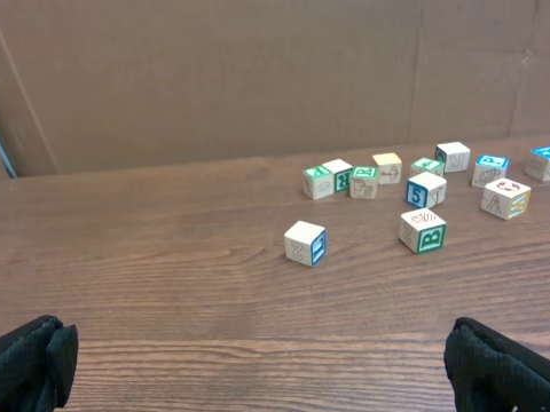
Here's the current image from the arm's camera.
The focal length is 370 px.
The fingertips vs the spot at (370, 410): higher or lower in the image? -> higher
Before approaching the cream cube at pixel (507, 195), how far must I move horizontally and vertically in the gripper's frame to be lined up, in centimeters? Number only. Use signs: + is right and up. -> (26.9, -8.5)
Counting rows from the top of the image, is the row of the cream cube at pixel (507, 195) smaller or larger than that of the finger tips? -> smaller
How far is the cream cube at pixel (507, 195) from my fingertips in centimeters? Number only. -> 39.6
